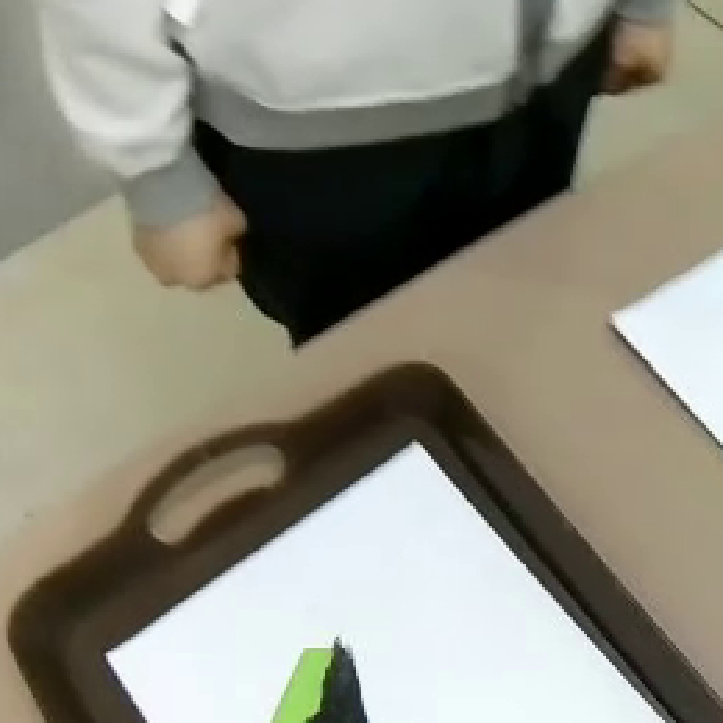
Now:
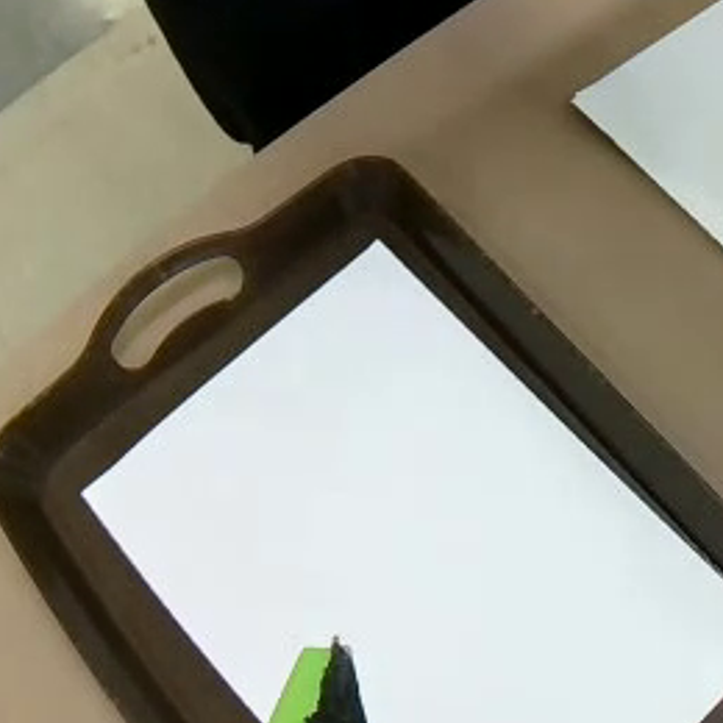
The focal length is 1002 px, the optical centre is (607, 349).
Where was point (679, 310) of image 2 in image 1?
[702, 531]
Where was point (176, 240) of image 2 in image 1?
[222, 425]
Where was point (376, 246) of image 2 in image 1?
[414, 446]
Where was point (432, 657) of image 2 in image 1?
out of view
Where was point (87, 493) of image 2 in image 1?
[110, 656]
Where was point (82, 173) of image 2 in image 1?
[100, 320]
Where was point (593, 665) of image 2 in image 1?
out of view
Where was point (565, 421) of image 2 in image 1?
[588, 632]
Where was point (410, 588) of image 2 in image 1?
out of view
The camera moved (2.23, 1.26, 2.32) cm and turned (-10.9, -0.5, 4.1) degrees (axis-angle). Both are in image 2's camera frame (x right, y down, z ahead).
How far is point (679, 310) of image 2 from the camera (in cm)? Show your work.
In image 1: (702, 531)
Lens distortion: small
With the camera's turn undone = (702, 531) rotated by (10.9, 0.5, -4.1) degrees = (715, 331)
Disparity in x = 715 − 679 = 36 px
Pixels from centre = 715 − 607 = 108 px
Depth = (focal length × move right − pixels from centre × move ahead) / disparity = (1002 × 2.23 − 108 × 2.32) / 36 = (2234.46 − 250.56) / 36 = 1983.9 / 36 = 55.1 cm
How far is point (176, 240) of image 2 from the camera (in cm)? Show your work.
In image 1: (222, 425)
Lens distortion: too large to triangulate
Estimated depth ≈ 53.8 cm
